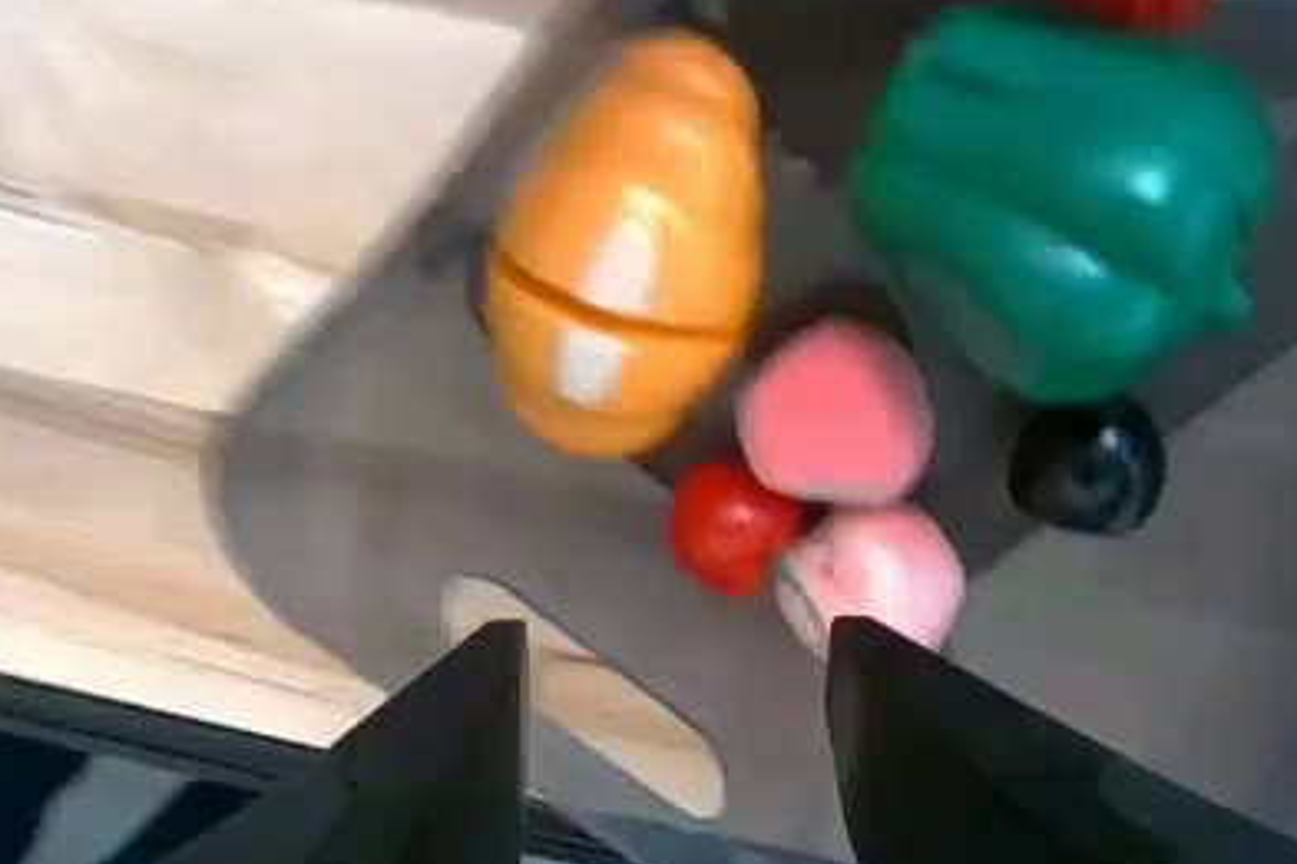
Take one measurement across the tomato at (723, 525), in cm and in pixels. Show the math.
Actual size ≈ 2.2 cm
Opposite edges: (677, 495), (774, 558)
Size in the image = sqrt((774 - 677)^2 + (558 - 495)^2) = 116 px
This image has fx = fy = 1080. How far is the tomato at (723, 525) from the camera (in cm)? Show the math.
Depth = focal length * actual size / size in the image = 1080 * 2.2 / 116 = 20.5 cm
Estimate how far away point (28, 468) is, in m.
0.248
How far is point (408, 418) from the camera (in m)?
0.224
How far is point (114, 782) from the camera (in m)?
0.298
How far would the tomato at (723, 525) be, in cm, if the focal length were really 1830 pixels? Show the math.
Depth = focal length * actual size / size in the image = 1830 * 2.2 / 116 = 34.7 cm
